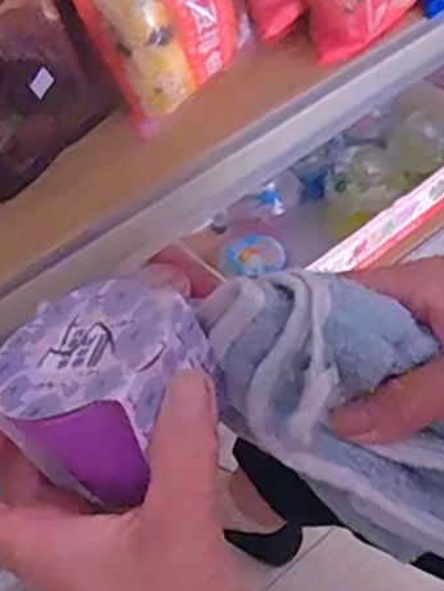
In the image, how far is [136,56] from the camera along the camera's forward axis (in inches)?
23.25

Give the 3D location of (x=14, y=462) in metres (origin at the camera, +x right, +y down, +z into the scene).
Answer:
(-0.077, 0.062, 0.277)

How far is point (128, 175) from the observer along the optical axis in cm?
65.5

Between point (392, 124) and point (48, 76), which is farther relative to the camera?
point (392, 124)

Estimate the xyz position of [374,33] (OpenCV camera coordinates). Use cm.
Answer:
(12.1, -20.9, 64.4)

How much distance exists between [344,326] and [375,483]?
0.219ft

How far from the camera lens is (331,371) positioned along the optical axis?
0.269 m

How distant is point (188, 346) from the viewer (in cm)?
27.1

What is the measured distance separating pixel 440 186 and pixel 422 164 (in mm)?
55

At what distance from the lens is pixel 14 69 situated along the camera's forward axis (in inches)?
21.25

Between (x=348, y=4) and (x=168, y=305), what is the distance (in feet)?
1.432

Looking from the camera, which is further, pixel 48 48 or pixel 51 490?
pixel 48 48

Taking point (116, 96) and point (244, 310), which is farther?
point (116, 96)

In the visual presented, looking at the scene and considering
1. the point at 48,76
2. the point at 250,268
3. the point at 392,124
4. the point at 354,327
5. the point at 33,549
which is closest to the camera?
the point at 33,549

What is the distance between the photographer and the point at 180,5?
1.940ft

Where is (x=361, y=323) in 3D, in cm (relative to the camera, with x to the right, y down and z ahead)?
(4.8, 1.0, 27.0)

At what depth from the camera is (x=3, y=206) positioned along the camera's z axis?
58.1cm

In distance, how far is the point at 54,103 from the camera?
1.848 feet

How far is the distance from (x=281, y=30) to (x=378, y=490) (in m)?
0.474

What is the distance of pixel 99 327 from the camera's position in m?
0.270

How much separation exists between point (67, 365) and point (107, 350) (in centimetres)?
1.5

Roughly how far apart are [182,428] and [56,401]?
0.042 metres

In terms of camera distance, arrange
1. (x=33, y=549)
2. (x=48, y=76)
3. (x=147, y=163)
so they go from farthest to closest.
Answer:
1. (x=147, y=163)
2. (x=48, y=76)
3. (x=33, y=549)
